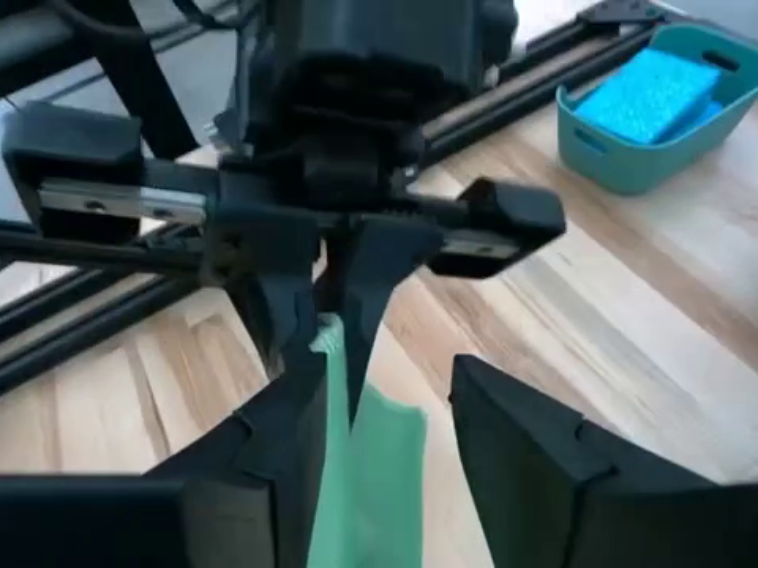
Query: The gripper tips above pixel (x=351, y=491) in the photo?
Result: yes
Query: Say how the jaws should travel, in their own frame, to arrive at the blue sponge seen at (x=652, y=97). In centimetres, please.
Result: right by 23.4 centimeters, up by 5.5 centimeters and forward by 33.5 centimeters
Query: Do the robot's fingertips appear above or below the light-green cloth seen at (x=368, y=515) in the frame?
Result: above
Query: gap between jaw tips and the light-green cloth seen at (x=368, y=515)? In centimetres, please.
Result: 7.7 centimeters
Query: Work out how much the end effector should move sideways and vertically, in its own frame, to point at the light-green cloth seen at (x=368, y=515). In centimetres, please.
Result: left by 0.3 centimeters and down by 7.0 centimeters
